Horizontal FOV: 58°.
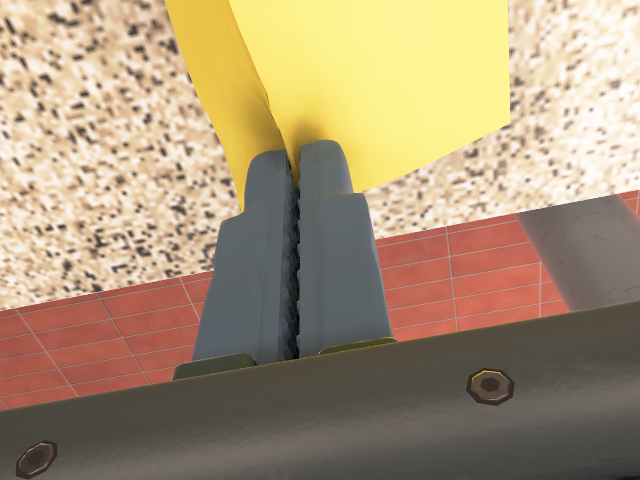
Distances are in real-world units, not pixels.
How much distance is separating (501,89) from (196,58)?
0.309 feet

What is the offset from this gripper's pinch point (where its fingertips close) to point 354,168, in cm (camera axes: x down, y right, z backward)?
(-0.3, 1.4, -0.5)

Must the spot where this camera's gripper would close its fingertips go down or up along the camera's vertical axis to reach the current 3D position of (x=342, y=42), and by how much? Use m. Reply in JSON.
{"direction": "up", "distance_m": 0.031}

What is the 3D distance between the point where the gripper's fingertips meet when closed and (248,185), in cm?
2.2

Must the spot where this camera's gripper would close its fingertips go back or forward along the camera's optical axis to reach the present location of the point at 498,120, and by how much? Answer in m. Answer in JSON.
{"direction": "forward", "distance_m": 0.029}

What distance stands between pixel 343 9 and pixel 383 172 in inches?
1.81

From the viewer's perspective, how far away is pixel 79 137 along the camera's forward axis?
8.79 inches

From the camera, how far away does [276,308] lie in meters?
0.096

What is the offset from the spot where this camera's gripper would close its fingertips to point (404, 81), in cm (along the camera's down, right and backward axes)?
(-2.6, 2.7, -0.2)

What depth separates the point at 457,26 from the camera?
158 mm

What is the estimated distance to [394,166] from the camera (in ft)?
0.535

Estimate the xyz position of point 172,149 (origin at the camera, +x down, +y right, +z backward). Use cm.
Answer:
(-3.6, -5.9, -22.7)

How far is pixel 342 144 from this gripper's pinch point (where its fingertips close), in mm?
14

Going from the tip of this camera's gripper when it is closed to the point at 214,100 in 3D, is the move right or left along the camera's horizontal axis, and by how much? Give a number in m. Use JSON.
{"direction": "left", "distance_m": 0.022}

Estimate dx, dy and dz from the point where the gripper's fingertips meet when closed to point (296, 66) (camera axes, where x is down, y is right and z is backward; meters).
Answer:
(-0.023, -0.001, 0.021)

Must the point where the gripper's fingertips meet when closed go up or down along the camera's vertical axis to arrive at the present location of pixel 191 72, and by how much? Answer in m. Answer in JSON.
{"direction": "up", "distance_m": 0.026}

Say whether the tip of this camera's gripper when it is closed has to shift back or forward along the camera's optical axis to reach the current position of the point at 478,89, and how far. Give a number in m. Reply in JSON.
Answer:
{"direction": "forward", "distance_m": 0.019}

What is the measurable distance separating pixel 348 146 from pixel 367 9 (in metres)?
0.034

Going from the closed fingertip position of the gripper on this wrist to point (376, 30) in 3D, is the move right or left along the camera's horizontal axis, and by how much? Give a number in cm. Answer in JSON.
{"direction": "right", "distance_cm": 1.9}

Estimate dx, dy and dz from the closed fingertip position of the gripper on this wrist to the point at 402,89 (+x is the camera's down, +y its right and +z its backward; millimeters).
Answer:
(-24, 27, -3)
